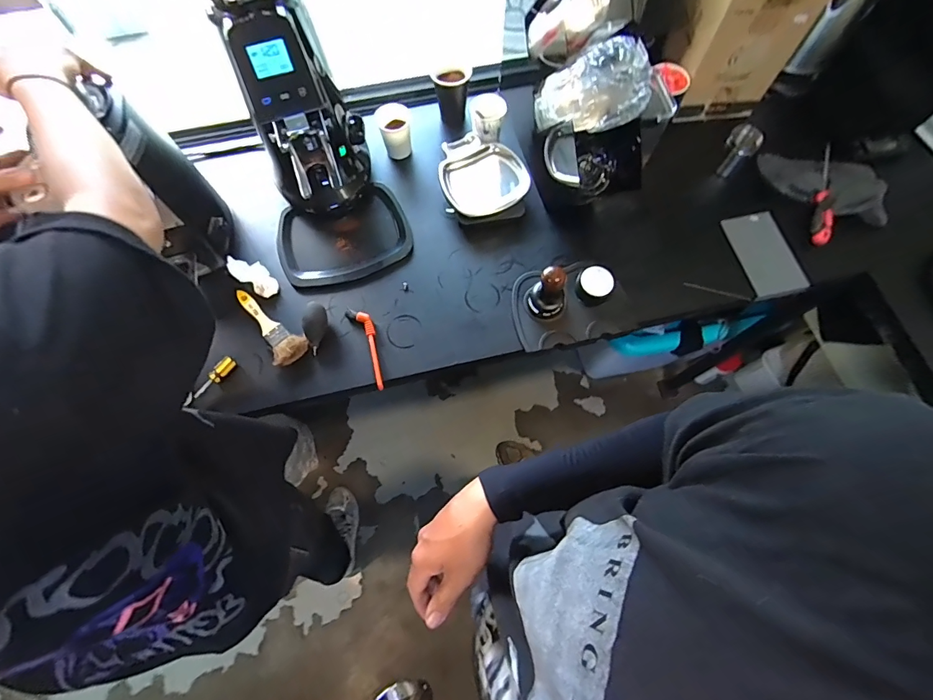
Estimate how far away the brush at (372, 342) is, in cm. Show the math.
Edge pixels: (349, 309), (383, 389)
Physical span across the view ~ 14.8 cm
Span in the image = sqrt((383 - 349)**2 + (389 - 309)**2) = 87 px
Focal length ~ 430 px
Distance = focal length * physical span / span in the image = 430 * 14.8 / 87 = 73.1 cm
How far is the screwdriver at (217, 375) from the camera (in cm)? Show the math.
Edge pixels: (193, 398), (233, 359)
Physical span across the view ~ 9.5 cm
Span in the image = sqrt((233 - 193)**2 + (398 - 359)**2) = 56 px
Distance = focal length * physical span / span in the image = 430 * 9.5 / 56 = 72.9 cm
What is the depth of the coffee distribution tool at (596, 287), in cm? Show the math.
Edge pixels: (596, 264), (596, 305)
Physical span across the view ~ 7.1 cm
Span in the image = 305 - 264 = 41 px
Distance = focal length * physical span / span in the image = 430 * 7.1 / 41 = 74.5 cm
